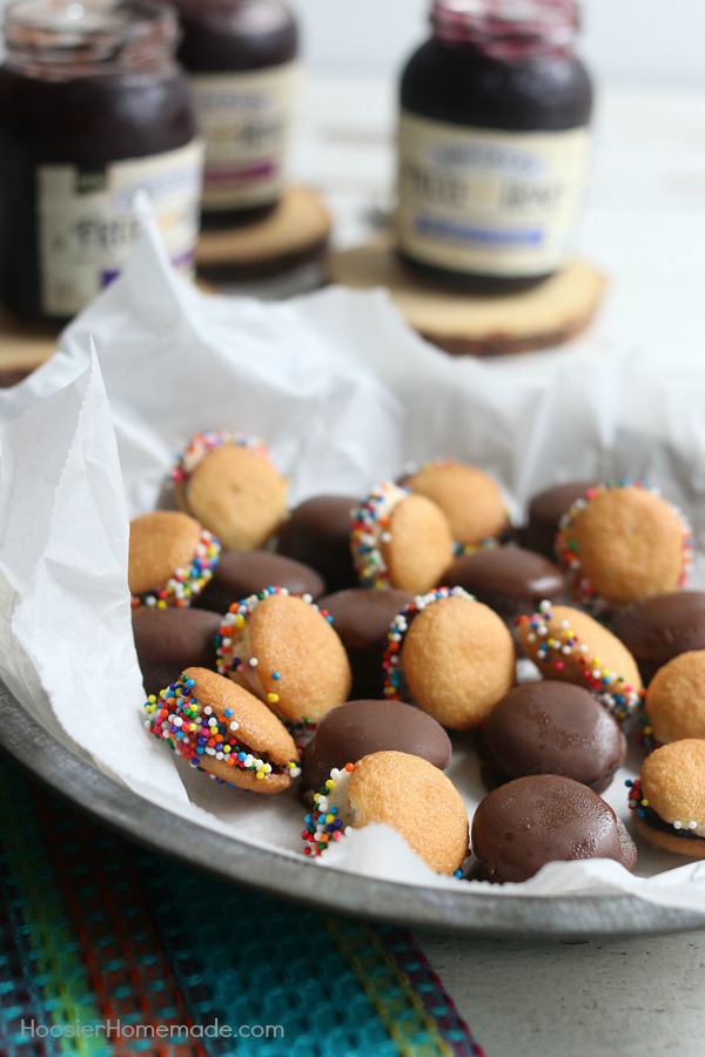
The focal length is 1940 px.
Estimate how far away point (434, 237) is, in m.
0.79
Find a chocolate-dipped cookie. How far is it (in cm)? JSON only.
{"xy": [393, 807], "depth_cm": 46.4}
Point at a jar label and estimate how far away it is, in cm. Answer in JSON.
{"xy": [489, 195], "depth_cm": 76.2}
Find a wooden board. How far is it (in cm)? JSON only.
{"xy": [477, 312], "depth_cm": 79.6}
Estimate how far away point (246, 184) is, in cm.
85.0
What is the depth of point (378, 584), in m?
0.57
